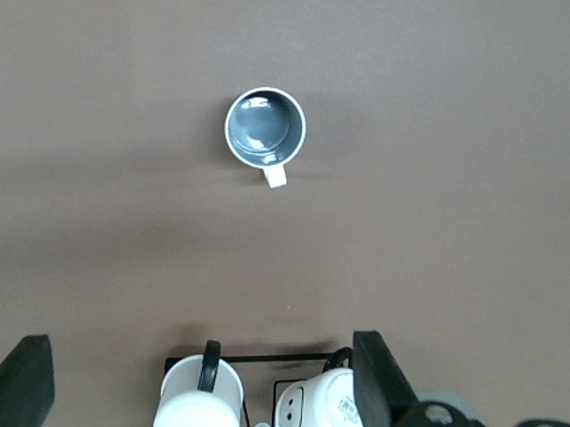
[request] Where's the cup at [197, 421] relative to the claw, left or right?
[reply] Left
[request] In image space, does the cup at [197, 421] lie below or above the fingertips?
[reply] Below
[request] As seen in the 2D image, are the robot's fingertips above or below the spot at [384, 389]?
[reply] Above
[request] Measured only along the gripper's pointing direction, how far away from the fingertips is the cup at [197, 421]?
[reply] 30.8 centimeters
